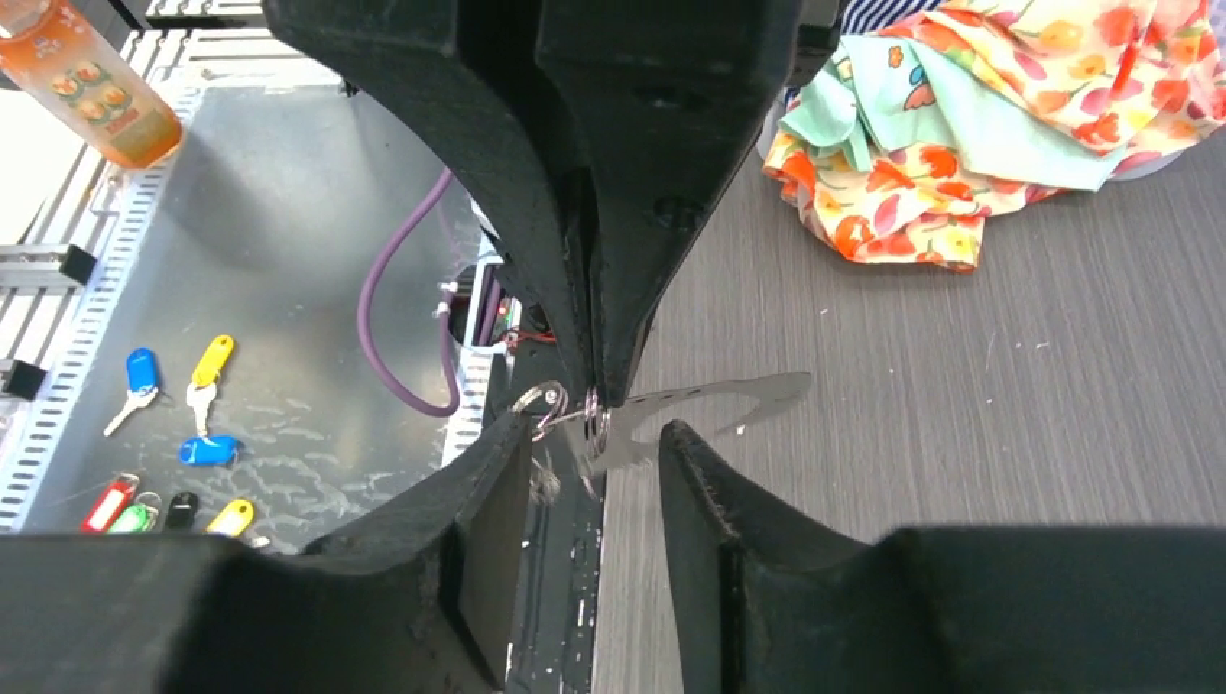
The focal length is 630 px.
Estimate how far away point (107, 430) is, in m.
0.519
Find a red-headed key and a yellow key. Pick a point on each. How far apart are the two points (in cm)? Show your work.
Red-headed key: at (120, 490), depth ≈ 49.3 cm
Yellow key: at (206, 375), depth ≈ 52.7 cm
Offset across the image ≈ 10.3 cm
Depth offset = 52.7 − 49.3 = 3.4 cm
Total distance = √(offset across the image² + depth offset²) = √(10.3² + 3.4²) = 10.8 cm
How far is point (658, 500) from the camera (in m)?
0.462
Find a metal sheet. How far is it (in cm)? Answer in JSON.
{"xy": [304, 174], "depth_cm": 61.4}
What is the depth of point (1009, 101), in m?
0.485
